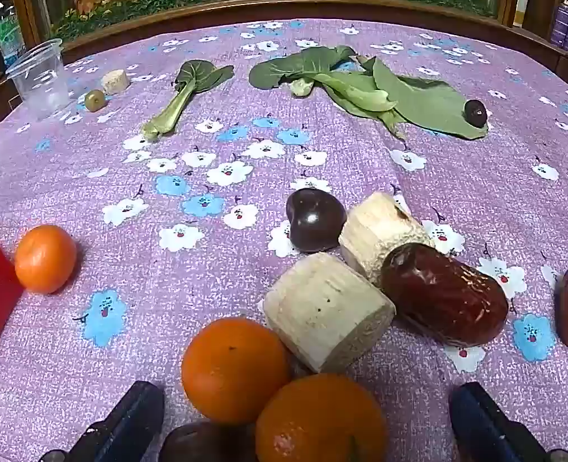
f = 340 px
Could you figure out which of the purple floral tablecloth at pixel (365, 177) and the spot at pixel (500, 41) is farther away?
A. the spot at pixel (500, 41)
B. the purple floral tablecloth at pixel (365, 177)
Answer:
A
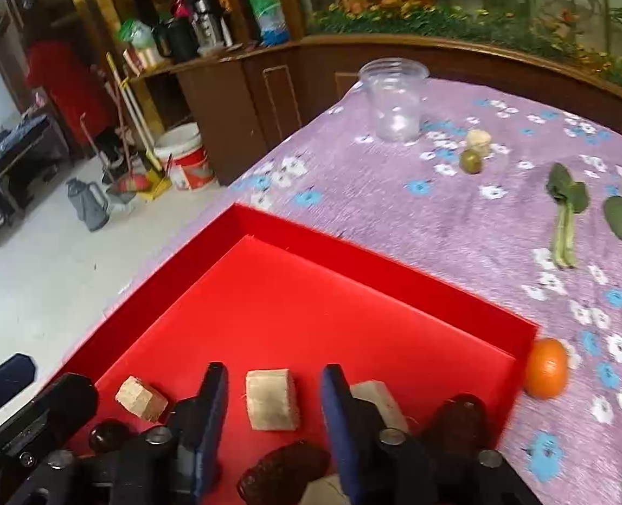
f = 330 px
Could you figure out which of the small green fruit at pixel (472, 161) and the red tray at pixel (383, 263) is farther away?
A. the small green fruit
B. the red tray
Answer:
A
